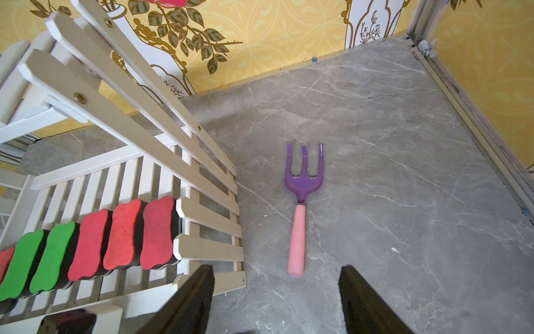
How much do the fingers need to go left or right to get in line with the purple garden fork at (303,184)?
2.1 inches right.
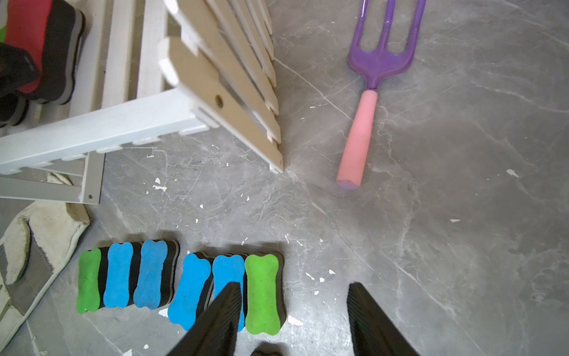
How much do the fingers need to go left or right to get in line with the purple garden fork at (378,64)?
3.9 inches right.
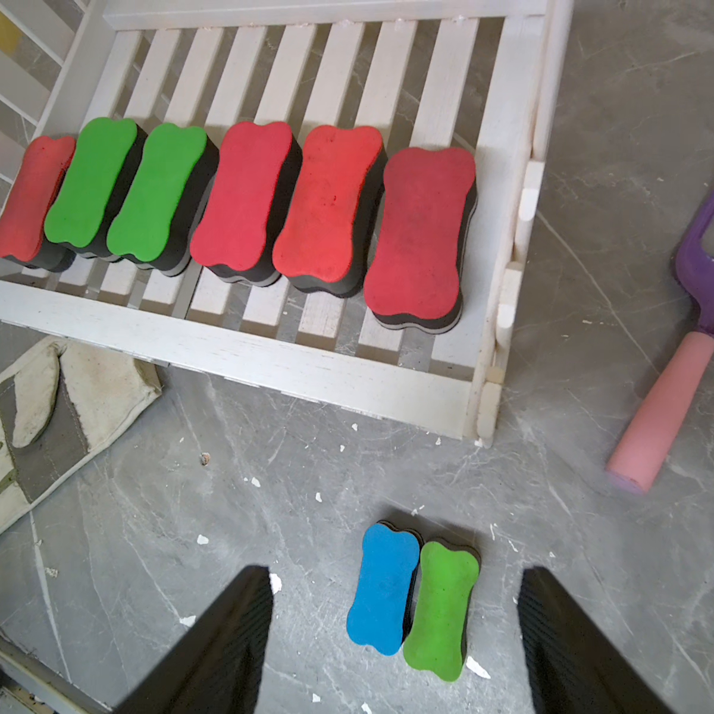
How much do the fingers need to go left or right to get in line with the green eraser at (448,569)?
1.5 inches right.
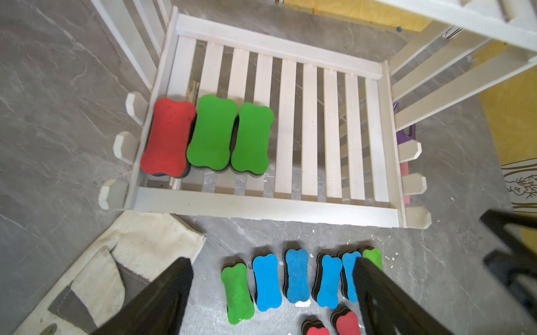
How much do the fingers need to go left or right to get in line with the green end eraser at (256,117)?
0.5 inches left.
